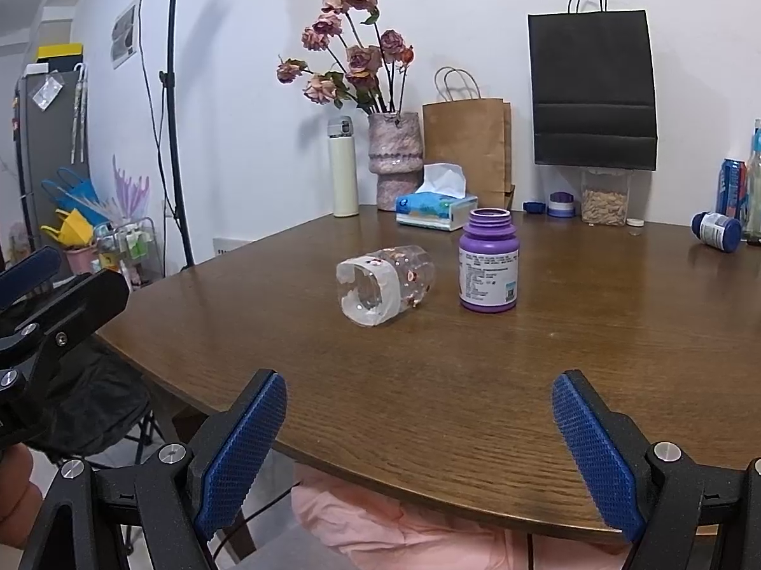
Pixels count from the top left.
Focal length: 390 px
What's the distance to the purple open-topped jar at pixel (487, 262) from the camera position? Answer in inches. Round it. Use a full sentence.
The purple open-topped jar at pixel (487, 262) appears at a camera distance of 15 in.

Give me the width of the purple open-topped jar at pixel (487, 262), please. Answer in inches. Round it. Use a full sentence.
To fit around the purple open-topped jar at pixel (487, 262), the fingers should spread 2 in.

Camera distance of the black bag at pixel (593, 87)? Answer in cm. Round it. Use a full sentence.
The black bag at pixel (593, 87) lies at roughly 64 cm from the camera.

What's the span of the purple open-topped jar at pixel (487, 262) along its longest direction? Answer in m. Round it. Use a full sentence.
The real-world length of the purple open-topped jar at pixel (487, 262) comes to approximately 0.10 m.

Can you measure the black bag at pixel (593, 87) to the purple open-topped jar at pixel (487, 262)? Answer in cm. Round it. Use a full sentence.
In the real scene, the black bag at pixel (593, 87) and the purple open-topped jar at pixel (487, 262) are separated by 51 cm, point to point.

